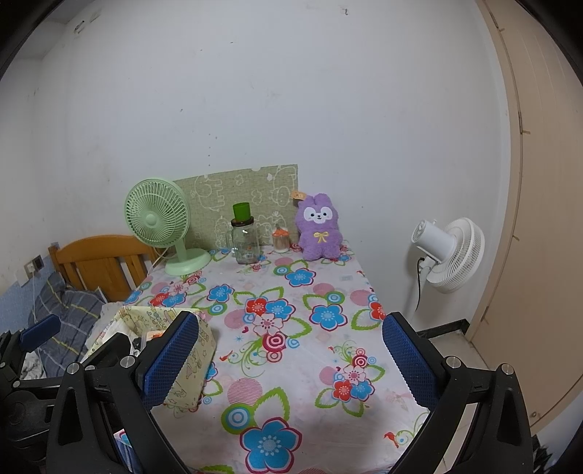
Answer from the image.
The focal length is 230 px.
Which sits in front relative to the camera, the green lid or the box?
the box

I'm about to grab the purple plush. How wide is it?
~12.2 cm

From this vantage point, how far off is the green fan?
~52.7 cm

